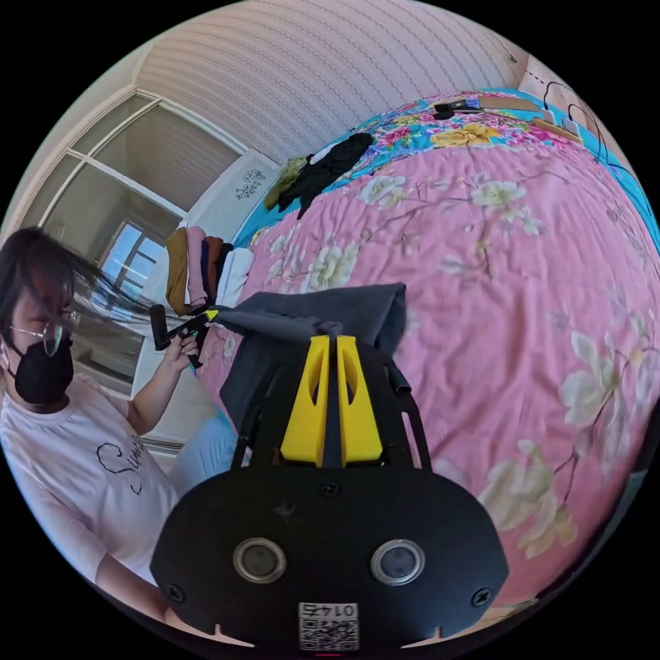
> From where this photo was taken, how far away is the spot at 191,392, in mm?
About 1223 mm.
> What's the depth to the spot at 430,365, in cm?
About 17.5 cm.
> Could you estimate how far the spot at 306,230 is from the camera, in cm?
About 46.9 cm.
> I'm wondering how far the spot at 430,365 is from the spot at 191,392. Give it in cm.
About 163.1 cm.
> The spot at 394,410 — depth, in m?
About 0.072 m.
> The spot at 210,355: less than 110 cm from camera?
Yep.
